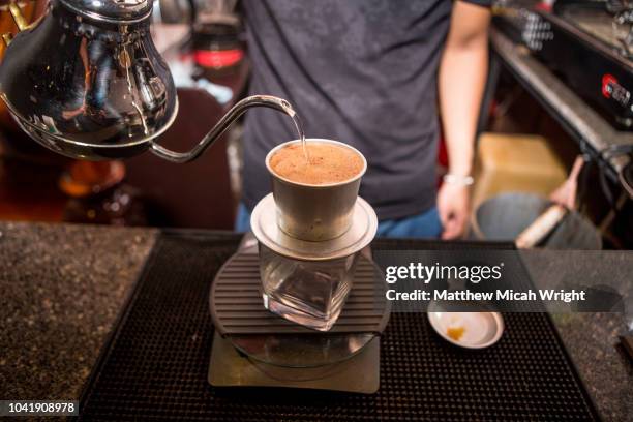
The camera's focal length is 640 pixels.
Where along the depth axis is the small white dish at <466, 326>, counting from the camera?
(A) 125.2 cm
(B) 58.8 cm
(B) 58.8 cm
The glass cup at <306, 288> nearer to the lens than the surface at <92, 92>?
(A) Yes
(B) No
(B) No
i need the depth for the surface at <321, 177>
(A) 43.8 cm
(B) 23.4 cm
(A) 43.8 cm
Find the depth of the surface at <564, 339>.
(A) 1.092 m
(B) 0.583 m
(B) 0.583 m
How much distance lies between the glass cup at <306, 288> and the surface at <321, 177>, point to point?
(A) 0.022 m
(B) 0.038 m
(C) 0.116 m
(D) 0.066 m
(C) 0.116 m
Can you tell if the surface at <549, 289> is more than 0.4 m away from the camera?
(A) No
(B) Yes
(B) Yes
